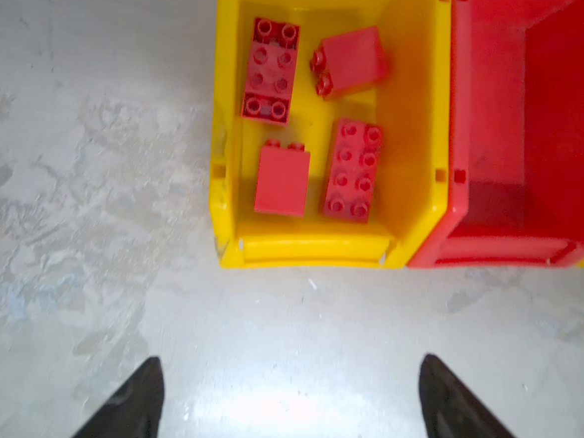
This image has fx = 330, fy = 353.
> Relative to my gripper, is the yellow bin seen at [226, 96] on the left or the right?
Left.
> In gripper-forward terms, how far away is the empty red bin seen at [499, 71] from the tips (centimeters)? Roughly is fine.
About 20 centimeters.
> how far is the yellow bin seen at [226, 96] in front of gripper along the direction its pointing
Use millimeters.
About 97 millimeters.
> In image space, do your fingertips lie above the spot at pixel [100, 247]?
No.
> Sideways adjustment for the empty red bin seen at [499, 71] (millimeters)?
Right by 159 millimeters.
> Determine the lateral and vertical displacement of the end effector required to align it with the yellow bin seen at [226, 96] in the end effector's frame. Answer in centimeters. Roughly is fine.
Left by 3 centimeters / up by 5 centimeters.
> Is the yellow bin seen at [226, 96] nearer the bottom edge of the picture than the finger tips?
No.
